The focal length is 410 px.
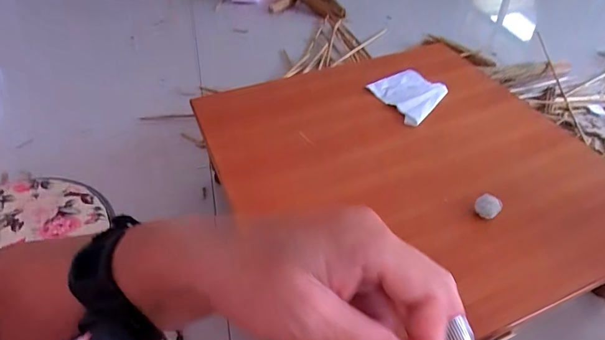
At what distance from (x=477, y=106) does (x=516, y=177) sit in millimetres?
200

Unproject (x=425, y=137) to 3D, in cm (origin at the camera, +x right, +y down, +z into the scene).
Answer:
(24.2, -6.3, 80.5)

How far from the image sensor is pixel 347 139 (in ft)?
2.600

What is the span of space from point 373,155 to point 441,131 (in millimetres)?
163

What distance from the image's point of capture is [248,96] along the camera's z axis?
902 millimetres

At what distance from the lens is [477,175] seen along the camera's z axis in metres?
0.719

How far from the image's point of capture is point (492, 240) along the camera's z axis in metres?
0.636

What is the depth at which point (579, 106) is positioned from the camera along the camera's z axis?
126.2cm

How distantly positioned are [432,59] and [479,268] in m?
0.602

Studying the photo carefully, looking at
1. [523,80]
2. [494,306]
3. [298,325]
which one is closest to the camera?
[298,325]

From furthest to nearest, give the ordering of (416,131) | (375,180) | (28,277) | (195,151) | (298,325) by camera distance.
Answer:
1. (195,151)
2. (416,131)
3. (375,180)
4. (28,277)
5. (298,325)

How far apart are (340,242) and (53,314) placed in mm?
231

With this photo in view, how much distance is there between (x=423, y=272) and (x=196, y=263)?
10.2 cm

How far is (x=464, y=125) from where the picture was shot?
32.25 inches

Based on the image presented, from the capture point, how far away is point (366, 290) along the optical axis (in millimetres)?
197

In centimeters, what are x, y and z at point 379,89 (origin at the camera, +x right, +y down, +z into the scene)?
(17.4, -18.1, 91.8)

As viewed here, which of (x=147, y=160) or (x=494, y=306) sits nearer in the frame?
(x=494, y=306)

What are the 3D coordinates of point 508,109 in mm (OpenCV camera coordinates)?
(425, -125, 845)

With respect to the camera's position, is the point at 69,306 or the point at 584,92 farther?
the point at 584,92

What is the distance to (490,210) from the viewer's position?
2.139 feet

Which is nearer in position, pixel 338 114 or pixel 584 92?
pixel 338 114

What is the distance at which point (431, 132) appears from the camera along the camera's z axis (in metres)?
0.814

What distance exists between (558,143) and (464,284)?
1.298ft
